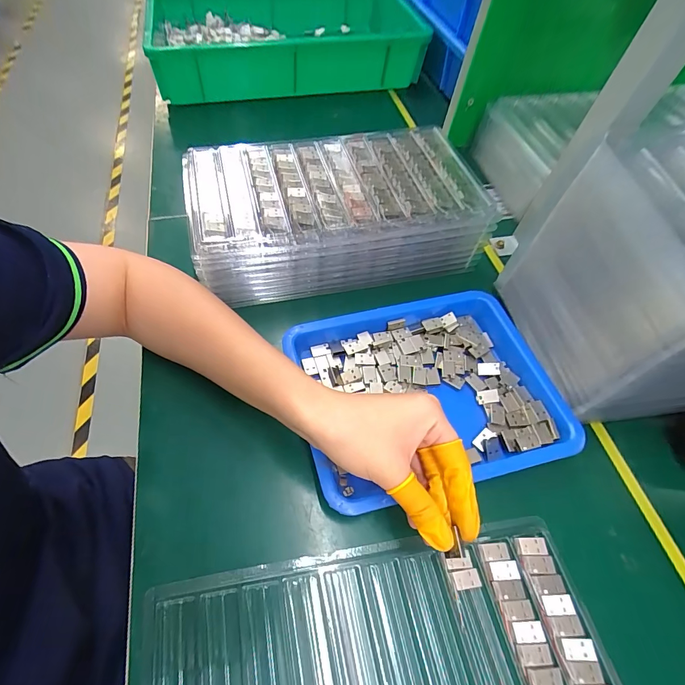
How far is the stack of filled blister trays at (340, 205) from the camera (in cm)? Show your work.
Edges: (189, 239), (500, 210)
True size ≈ 33.8 cm
Size in the image = √((500 − 189)² + (239 − 210)²) = 312 px
Focal length ≈ 360 px
Distance = focal length × true size / size in the image = 360 × 33.8 / 312 = 39.0 cm
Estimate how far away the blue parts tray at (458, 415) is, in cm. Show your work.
Edges: (314, 466), (563, 397)
True size ≈ 22.4 cm
Size in the image = √((563 − 314)² + (466 − 397)²) = 258 px
Distance = focal length × true size / size in the image = 360 × 22.4 / 258 = 31.3 cm
